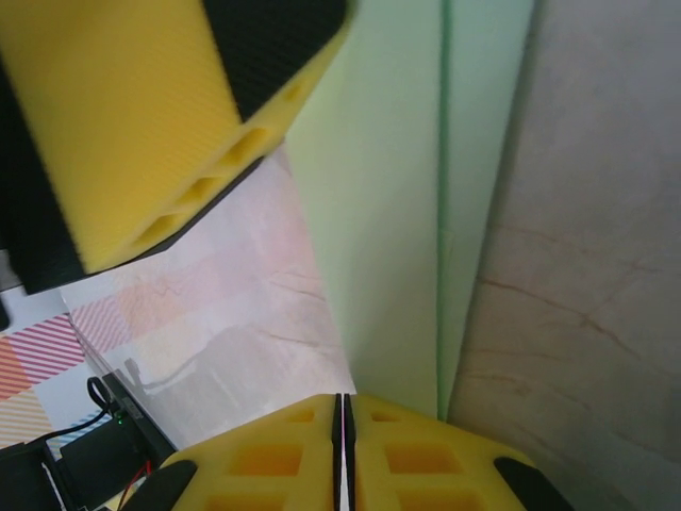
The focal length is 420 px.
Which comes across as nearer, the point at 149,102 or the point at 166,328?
the point at 149,102

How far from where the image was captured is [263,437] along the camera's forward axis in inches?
2.77

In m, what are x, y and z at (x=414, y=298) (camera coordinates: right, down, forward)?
(0.013, 0.007, 0.072)

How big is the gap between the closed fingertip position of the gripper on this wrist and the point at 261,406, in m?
0.067

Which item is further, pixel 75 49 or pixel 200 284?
pixel 200 284

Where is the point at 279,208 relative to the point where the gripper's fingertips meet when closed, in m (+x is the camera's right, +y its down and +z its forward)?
(-0.014, -0.046, 0.003)

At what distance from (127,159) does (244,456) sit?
5.1 centimetres

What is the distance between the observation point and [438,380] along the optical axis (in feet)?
0.248

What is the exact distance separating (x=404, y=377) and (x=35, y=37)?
84mm

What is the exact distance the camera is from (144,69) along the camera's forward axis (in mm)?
62

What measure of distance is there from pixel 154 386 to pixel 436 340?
0.277 meters

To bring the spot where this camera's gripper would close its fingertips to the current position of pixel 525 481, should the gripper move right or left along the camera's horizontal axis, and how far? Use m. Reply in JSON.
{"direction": "right", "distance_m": 0.024}

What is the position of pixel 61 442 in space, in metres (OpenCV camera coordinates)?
(-0.241, 0.163, 0.364)

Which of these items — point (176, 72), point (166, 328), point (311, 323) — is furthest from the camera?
point (166, 328)

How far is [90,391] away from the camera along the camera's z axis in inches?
17.35

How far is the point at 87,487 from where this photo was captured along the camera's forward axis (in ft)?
1.141

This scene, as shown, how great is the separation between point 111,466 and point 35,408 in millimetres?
353

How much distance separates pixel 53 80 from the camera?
0.213 ft

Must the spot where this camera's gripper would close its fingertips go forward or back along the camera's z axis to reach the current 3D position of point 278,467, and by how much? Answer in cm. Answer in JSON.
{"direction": "back", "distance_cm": 2.2}

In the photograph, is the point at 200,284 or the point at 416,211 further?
the point at 200,284

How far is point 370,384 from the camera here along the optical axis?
0.088 meters

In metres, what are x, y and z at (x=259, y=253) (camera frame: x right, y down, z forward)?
(-0.020, -0.001, 0.111)

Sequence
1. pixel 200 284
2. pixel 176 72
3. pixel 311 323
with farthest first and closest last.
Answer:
pixel 200 284, pixel 311 323, pixel 176 72

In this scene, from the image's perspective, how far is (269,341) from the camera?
125 millimetres

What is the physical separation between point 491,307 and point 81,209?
6.9 centimetres

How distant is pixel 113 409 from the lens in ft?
1.408

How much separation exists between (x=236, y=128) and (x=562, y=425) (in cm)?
6.5
